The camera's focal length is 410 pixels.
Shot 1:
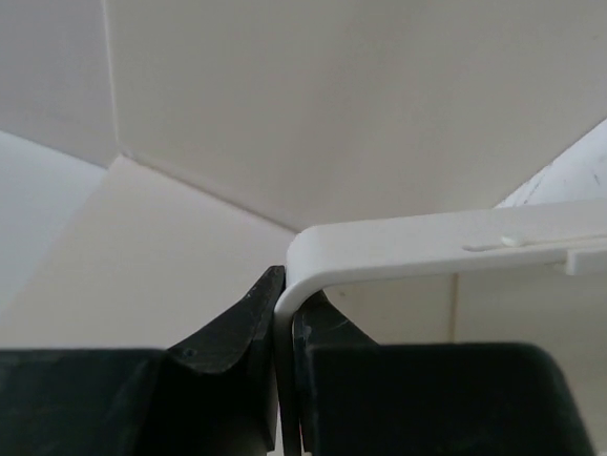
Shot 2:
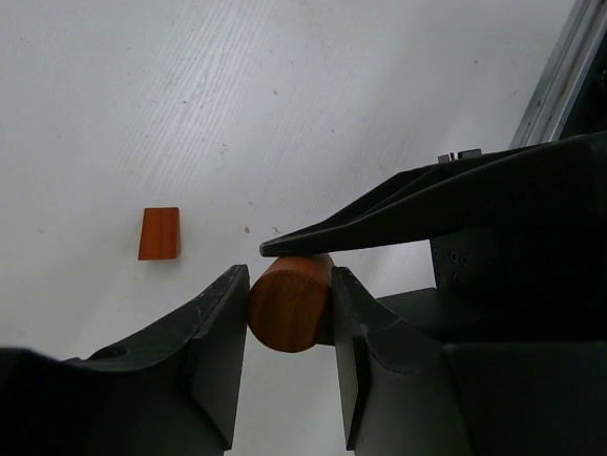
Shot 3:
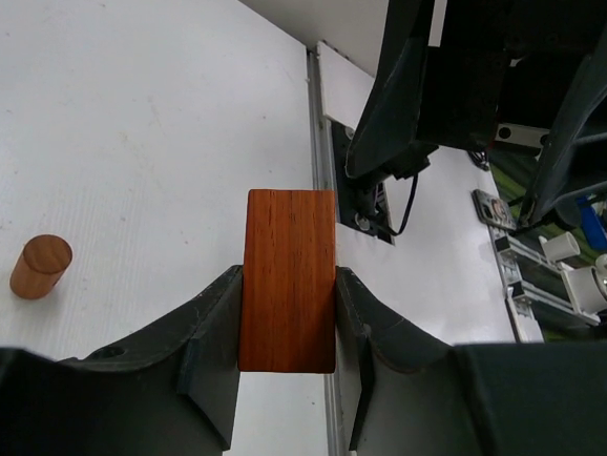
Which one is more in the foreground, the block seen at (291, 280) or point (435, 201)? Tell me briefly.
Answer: the block seen at (291, 280)
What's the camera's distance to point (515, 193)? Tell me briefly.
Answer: I'd estimate 391.3 cm.
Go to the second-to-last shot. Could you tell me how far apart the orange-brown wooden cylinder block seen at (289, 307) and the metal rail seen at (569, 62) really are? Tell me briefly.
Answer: Around 46.3 cm.
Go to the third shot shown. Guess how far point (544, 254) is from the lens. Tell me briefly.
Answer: Roughly 104.8 cm.
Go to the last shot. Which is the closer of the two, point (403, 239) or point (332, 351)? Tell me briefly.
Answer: Point (332, 351) is nearer the lens.
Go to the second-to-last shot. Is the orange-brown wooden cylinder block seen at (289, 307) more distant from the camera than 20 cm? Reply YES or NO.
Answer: NO
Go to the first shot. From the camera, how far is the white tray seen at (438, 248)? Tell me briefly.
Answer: Roughly 11.3 cm from the viewpoint.
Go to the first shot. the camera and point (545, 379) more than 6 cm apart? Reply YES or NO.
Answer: NO
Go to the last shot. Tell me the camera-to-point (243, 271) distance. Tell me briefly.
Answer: It's 13.3 cm away.
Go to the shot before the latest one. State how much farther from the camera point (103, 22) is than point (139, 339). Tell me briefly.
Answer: Around 26.5 cm deeper.
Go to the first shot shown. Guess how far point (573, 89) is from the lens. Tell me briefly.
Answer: Roughly 40.0 cm.
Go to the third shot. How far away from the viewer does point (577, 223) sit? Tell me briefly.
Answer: 207.5 cm from the camera.
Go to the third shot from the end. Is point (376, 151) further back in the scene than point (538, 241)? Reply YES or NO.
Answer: YES
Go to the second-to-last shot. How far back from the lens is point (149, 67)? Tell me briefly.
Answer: The camera is 35.7 cm from point (149, 67).
